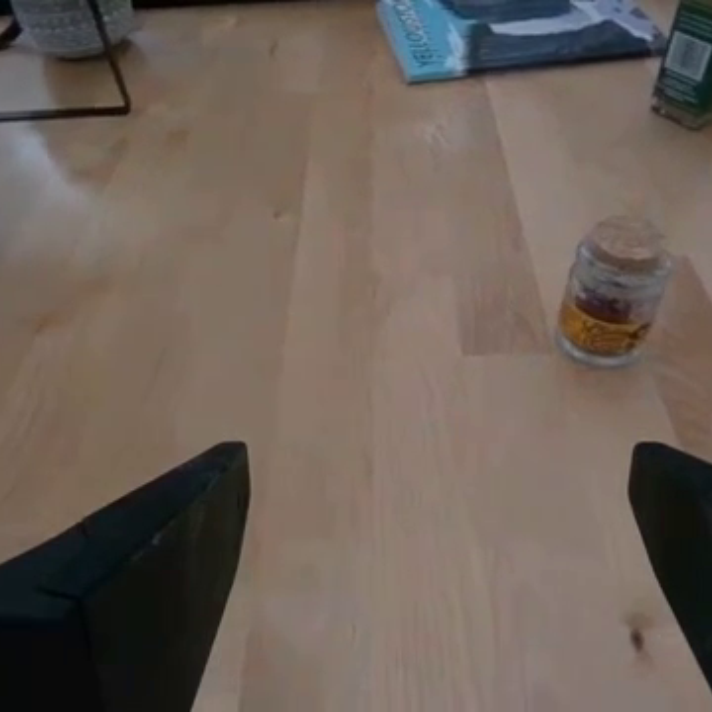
Operator: Imagine wiping the image blank with a sideways stroke beginning at the right border. Does the small cork-topped jar at [620, 273] vanish ahead of the centre point?
Robot: yes
Operator: On a centred gripper, which side is a bumper pad against the small cork-topped jar at [620, 273] least needed, right or left?
Robot: left
